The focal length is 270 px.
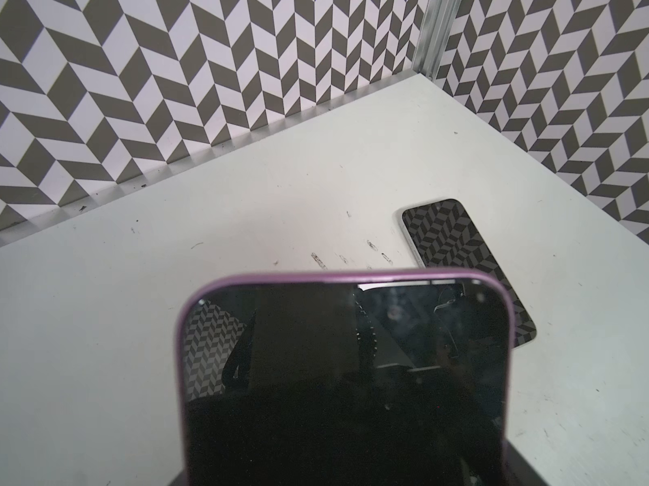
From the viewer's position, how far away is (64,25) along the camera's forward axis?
214 millimetres

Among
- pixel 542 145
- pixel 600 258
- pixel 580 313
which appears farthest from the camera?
pixel 542 145

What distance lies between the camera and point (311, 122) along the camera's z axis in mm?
362

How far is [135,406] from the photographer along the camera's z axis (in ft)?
0.614

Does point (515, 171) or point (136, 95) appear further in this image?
point (515, 171)

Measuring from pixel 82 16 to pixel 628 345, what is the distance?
50.5 cm

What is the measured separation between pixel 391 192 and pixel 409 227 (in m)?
0.049

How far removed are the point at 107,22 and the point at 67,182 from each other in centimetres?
13.6

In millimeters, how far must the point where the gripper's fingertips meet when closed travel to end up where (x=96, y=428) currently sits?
186

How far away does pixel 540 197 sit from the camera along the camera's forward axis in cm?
31.0

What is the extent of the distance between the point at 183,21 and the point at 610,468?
470mm

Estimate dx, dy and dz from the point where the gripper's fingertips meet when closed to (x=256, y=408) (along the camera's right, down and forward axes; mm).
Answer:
(-21, -22, -33)

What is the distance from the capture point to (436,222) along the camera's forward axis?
0.895ft

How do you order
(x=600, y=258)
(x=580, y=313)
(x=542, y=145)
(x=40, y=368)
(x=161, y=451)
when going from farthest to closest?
(x=542, y=145) > (x=600, y=258) > (x=580, y=313) > (x=40, y=368) > (x=161, y=451)

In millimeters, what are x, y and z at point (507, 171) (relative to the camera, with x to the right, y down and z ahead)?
(228, -83, 331)

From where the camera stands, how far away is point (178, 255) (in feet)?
0.828

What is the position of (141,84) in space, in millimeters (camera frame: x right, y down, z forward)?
(-161, -130, 261)

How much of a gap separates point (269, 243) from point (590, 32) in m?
0.413

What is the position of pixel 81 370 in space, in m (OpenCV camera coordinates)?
(-0.170, 0.085, 0.198)

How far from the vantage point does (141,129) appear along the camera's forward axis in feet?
0.925

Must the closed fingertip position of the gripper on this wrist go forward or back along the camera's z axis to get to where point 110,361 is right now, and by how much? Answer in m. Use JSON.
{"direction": "forward", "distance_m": 0.110}

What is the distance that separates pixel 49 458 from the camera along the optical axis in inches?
6.75

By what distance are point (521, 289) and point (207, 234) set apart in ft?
0.990

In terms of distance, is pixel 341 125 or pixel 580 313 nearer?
pixel 580 313

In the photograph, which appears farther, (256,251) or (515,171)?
(515,171)

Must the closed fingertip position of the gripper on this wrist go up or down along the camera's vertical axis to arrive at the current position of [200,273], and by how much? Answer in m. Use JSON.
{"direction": "up", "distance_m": 0.029}

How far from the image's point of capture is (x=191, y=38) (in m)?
0.261
